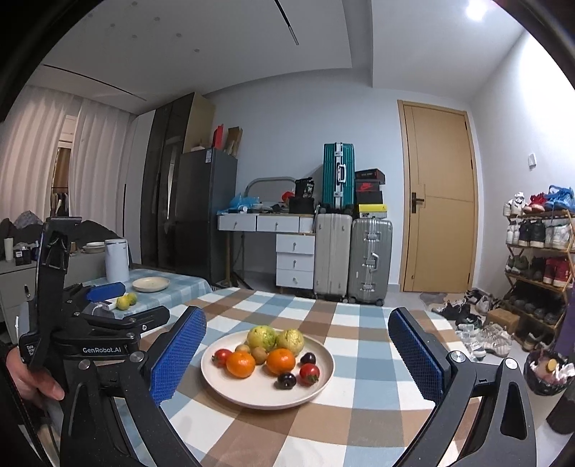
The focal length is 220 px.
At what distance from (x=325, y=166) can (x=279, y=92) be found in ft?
4.657

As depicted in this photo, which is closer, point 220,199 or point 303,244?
point 303,244

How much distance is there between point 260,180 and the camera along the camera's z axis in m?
2.430

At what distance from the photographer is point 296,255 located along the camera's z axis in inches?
76.87

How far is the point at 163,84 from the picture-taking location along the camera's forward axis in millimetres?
1931

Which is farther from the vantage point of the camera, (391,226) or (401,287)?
(401,287)

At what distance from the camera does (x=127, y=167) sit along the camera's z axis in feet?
8.111

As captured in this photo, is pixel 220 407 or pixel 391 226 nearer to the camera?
pixel 220 407

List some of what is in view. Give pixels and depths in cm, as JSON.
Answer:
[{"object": "cream plate", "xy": [266, 399], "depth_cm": 23.6}]

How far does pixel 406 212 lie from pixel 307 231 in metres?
1.109

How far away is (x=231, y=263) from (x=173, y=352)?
95.86 inches

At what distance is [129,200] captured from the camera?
2514mm

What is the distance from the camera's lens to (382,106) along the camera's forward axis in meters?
2.040

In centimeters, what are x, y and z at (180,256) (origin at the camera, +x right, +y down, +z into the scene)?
(-134.8, 8.3, 227.5)

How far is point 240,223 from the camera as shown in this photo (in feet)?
6.635

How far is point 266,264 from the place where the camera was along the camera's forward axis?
2.486 meters

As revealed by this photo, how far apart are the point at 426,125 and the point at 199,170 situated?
2610 millimetres

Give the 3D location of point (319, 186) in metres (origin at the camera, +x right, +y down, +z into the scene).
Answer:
(0.228, -0.666, 2.286)
